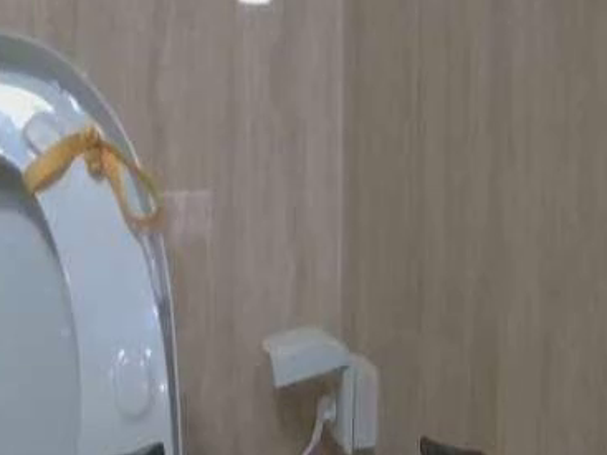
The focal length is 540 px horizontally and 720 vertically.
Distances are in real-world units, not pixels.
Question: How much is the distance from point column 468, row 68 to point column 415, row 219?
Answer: Approx. 0.15 m.

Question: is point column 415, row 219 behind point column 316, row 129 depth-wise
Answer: No.

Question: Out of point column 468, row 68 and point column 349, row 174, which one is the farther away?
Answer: Point column 349, row 174.

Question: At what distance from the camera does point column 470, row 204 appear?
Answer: Approx. 0.52 m.

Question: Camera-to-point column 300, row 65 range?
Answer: Approx. 0.86 m.

